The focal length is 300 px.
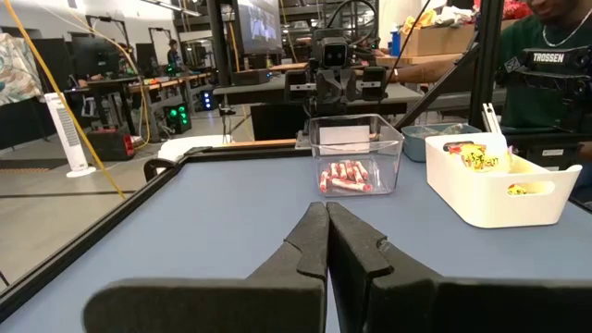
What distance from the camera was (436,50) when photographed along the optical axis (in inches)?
83.14

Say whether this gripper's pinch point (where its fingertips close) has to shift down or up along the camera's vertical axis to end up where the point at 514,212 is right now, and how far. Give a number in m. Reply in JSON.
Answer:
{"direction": "down", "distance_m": 0.037}

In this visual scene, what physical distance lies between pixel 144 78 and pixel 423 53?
3.92 metres

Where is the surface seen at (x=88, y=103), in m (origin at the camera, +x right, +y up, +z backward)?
(-2.744, 0.868, -3.880)

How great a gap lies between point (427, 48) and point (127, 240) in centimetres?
224.5

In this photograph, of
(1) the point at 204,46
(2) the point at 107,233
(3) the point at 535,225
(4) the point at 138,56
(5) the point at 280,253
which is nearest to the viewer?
(5) the point at 280,253

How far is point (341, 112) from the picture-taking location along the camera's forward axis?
72.6 centimetres

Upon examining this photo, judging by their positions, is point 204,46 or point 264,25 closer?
point 264,25

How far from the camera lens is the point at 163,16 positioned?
4.89 m

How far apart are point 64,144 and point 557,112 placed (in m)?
4.36

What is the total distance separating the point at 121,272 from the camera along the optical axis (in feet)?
1.26

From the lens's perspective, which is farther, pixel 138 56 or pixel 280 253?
pixel 138 56

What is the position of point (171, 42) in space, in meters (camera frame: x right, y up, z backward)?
(-1.959, 1.970, -4.603)

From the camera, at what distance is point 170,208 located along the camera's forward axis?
0.55 meters

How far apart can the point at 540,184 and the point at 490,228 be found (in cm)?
8.2

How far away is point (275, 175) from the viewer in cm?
65.6

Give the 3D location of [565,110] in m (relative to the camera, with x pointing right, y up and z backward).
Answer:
(0.661, 0.146, -0.734)

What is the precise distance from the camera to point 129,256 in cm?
41.5

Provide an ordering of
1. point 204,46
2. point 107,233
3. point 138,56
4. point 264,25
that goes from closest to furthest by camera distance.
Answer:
point 107,233
point 264,25
point 138,56
point 204,46

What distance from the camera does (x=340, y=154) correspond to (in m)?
0.48

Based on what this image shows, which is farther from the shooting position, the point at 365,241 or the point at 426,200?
the point at 426,200

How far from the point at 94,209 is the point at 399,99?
8.603 feet

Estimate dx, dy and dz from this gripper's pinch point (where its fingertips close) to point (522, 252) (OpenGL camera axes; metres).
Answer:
(0.256, -0.080, -0.243)

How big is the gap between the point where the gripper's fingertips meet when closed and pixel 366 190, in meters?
0.43

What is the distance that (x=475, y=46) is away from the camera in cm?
65.1

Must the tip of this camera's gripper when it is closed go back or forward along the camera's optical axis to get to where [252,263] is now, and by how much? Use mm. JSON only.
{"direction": "forward", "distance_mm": 269}

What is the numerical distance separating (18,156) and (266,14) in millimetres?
4980
